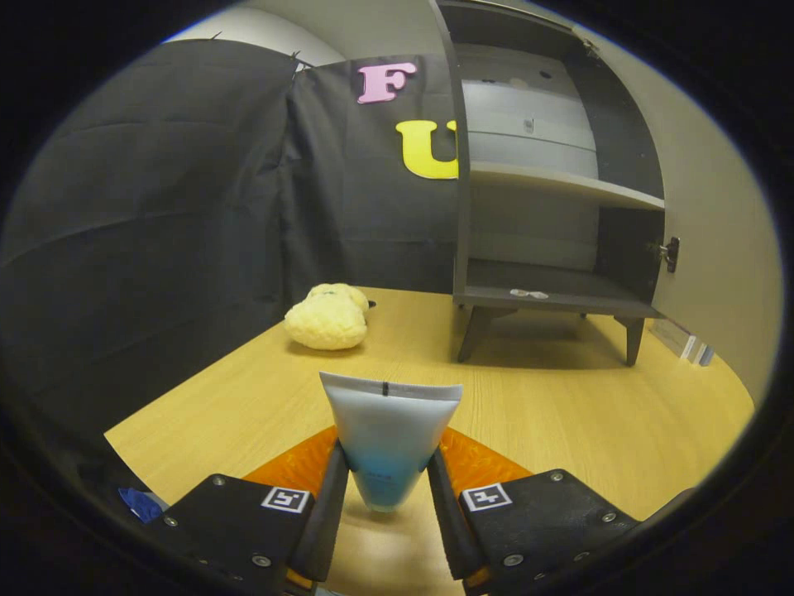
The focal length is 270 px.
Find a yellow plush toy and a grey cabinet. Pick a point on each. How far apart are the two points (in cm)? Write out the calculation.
Yellow plush toy: at (327, 319), depth ≈ 41.7 cm
Grey cabinet: at (557, 182), depth ≈ 28.9 cm
Offset across the image ≈ 40.2 cm
Depth offset = 41.7 − 28.9 = 12.8 cm
Total distance = √(offset across the image² + depth offset²) = √(40.2² + 12.8²) = 42.2 cm
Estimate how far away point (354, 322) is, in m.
0.43
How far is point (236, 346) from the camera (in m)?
0.79
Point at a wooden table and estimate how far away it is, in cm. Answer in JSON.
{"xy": [557, 414], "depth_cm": 26.1}
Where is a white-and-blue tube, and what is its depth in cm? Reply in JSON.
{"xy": [388, 434], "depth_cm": 9.3}
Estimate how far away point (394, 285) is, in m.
0.93
